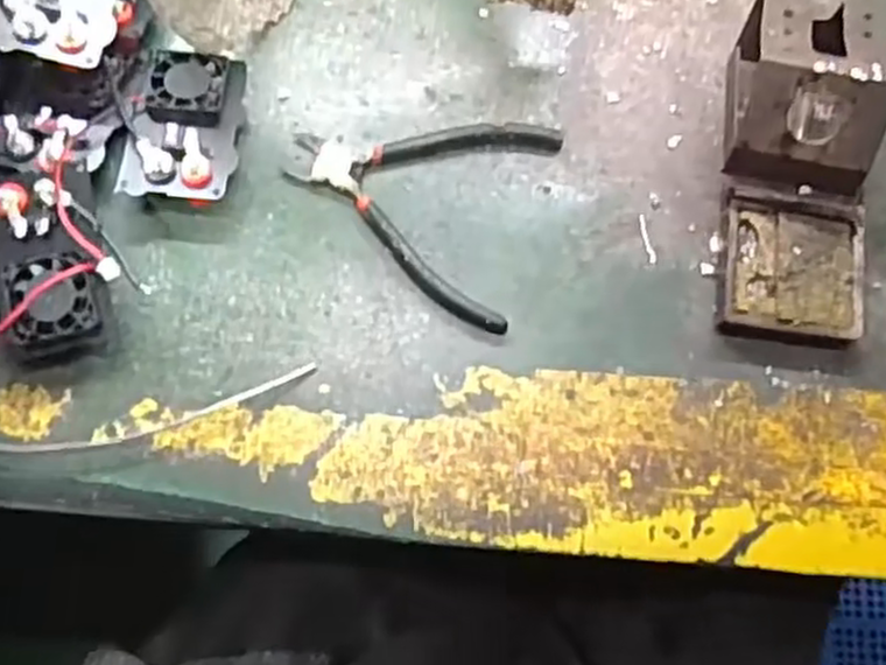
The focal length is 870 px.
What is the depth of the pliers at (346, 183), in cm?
47.0
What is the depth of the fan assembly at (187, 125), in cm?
46.9
